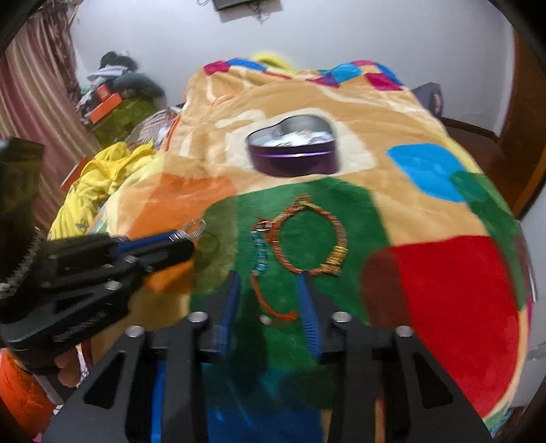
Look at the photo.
Tell me the distance between the camera and the point at (199,295). Give it in mm.
139

Can you tell if the point at (387,316) is closer to the camera than the point at (287,262)? Answer yes or no.
Yes

Taking the point at (168,188) as the closer one, how much farther is the point at (215,134) in mm?
81

